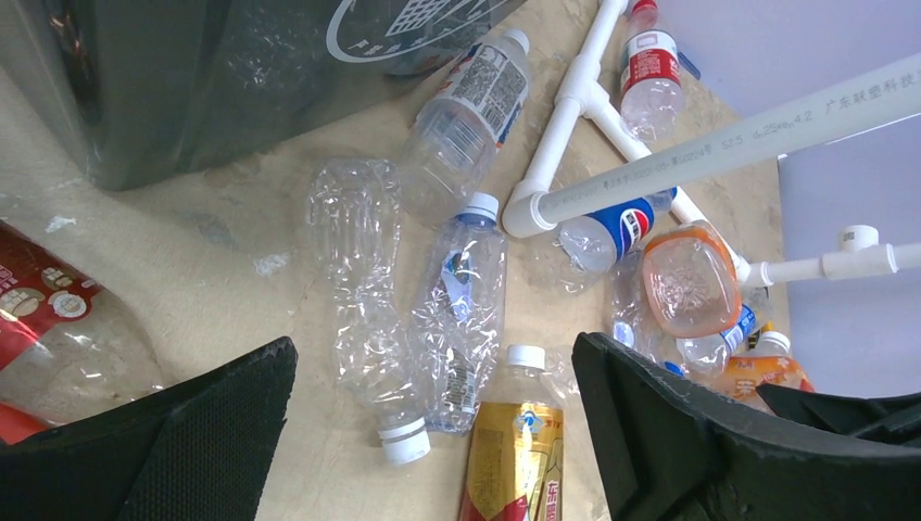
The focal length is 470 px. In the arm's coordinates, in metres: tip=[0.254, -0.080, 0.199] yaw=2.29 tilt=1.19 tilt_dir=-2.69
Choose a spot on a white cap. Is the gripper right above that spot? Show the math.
White cap: pixel (522, 355)
Going straight down, the gripper lands at: (287, 366)
Offset right in the image ~ 0.164 m
Offset up in the image ~ 0.012 m
Image right, in the arm's axes = (cos(yaw), sin(yaw)) = (cos(2.29), sin(2.29)) = (-0.659, 0.752)
Image up, in the arm's axes = (-sin(yaw), cos(yaw)) = (-0.752, -0.659)
Move = offset right * image right + offset up * image up = 0.164 * (-0.659, 0.752) + 0.012 * (-0.752, -0.659) = (-0.117, 0.115) m
New position = tip + move = (0.254, -0.080) + (-0.117, 0.115) = (0.137, 0.035) m
Distance to move = sqrt((-0.117)**2 + 0.115**2) = 0.164 m
Lined up (within 0.02 m)? 0.164 >= 0.02, so no
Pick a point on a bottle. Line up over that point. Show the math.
Bottle: pixel (513, 488)
Going straight down, the gripper lands at: (287, 366)
Offset right in the image ~ 0.141 m
Offset up in the image ~ -0.078 m
Image right, in the arm's axes = (cos(yaw), sin(yaw)) = (cos(2.29), sin(2.29)) = (-0.659, 0.752)
Image up, in the arm's axes = (-sin(yaw), cos(yaw)) = (-0.752, -0.659)
Move = offset right * image right + offset up * image up = 0.141 * (-0.659, 0.752) + (-0.078) * (-0.752, -0.659) = (-0.034, 0.157) m
New position = tip + move = (0.254, -0.080) + (-0.034, 0.157) = (0.220, 0.077) m
Distance to move = sqrt((-0.034)**2 + 0.157**2) = 0.161 m
Lined up before moving (within 0.02 m)? 0.161 >= 0.02, so no
